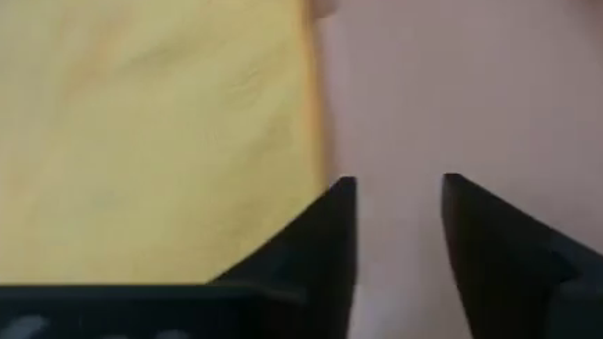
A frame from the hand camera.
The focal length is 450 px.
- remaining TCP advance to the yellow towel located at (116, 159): 8.3 centimeters.
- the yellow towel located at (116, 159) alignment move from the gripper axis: Left by 11.6 centimeters / down by 2.9 centimeters.
